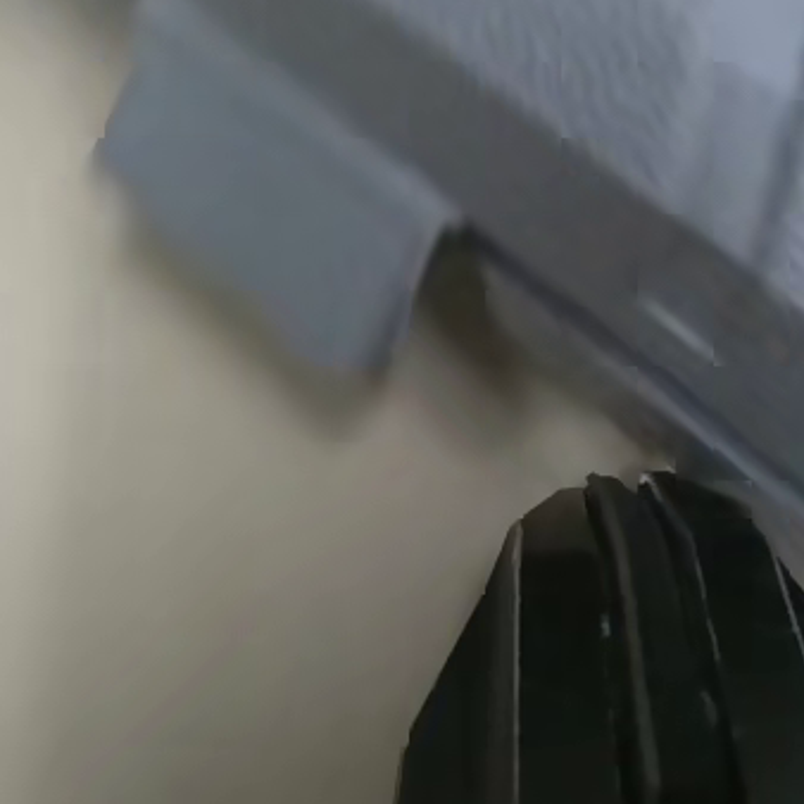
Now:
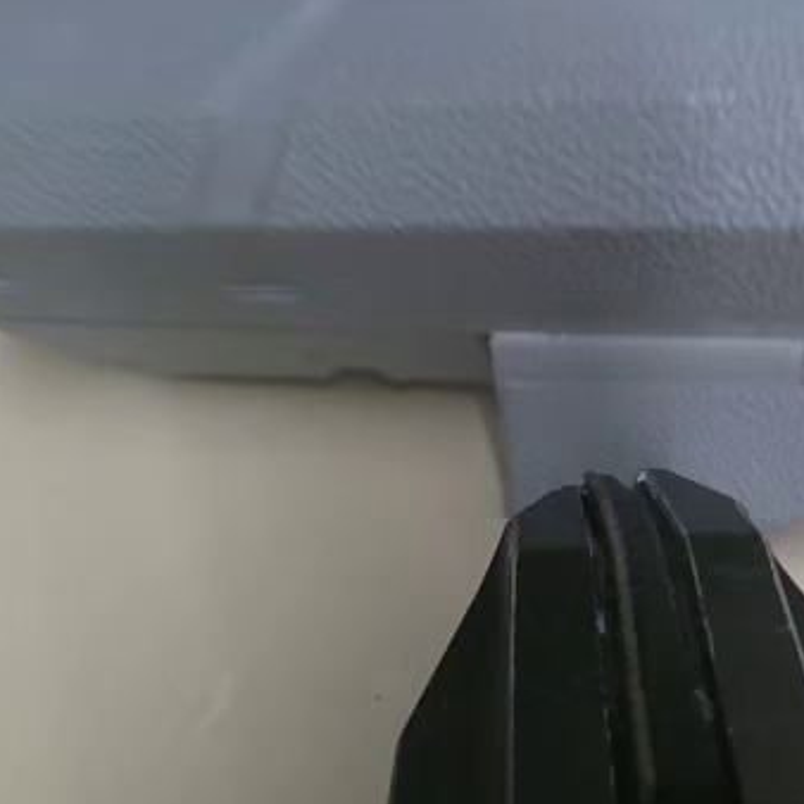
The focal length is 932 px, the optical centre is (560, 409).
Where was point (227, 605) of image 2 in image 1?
out of view
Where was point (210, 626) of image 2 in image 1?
out of view
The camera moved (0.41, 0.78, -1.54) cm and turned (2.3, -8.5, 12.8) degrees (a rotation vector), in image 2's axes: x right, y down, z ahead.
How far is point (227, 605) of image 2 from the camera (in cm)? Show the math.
Same point in image 1: out of view, so can't triangulate
Depth by eye ≈ 12.4 cm
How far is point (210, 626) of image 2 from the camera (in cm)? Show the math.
Same point in image 1: out of view, so can't triangulate
Depth by eye ≈ 12.4 cm
